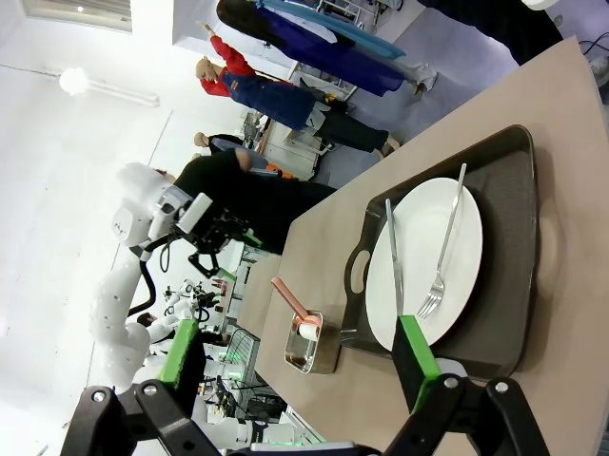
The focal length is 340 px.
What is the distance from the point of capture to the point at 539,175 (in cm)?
33.1

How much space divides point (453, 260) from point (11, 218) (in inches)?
220.24

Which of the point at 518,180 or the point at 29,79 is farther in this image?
the point at 29,79

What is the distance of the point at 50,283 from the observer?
391.0cm

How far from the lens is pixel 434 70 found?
2084 mm

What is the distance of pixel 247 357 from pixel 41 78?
5.45 m

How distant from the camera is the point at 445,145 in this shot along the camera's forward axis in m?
0.53

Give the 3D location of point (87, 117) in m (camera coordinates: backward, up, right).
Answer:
(-4.302, 1.760, -3.328)

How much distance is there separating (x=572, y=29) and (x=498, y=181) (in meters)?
1.46

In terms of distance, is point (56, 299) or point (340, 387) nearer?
point (340, 387)

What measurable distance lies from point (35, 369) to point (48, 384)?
28.8cm

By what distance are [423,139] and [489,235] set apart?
286 millimetres

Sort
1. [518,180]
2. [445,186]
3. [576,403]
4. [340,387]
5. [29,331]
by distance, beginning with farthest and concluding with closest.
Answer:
[29,331]
[340,387]
[445,186]
[518,180]
[576,403]

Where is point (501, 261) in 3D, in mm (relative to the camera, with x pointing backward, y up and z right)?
(-352, -33, 224)

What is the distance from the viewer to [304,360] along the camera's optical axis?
2.532 feet

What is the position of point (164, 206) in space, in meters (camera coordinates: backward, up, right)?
(-0.616, 0.050, -0.269)

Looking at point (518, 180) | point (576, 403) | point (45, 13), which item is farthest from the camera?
point (45, 13)

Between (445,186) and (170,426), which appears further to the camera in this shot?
(445,186)

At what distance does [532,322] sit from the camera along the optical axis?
29.0cm

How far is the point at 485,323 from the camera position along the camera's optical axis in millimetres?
346

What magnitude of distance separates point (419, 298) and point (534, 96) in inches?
12.60

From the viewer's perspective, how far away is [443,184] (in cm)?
47.1

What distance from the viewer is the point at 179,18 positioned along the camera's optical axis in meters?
3.19
